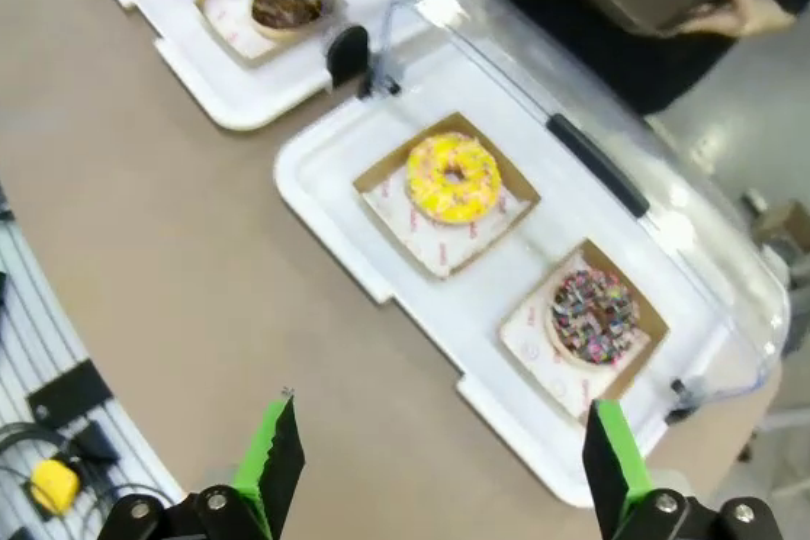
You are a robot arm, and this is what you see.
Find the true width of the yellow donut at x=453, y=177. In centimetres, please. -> 9.3
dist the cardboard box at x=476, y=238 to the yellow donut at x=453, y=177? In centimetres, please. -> 6.7
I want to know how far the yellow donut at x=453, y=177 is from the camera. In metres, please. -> 0.529
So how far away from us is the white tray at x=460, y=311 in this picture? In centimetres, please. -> 49.7
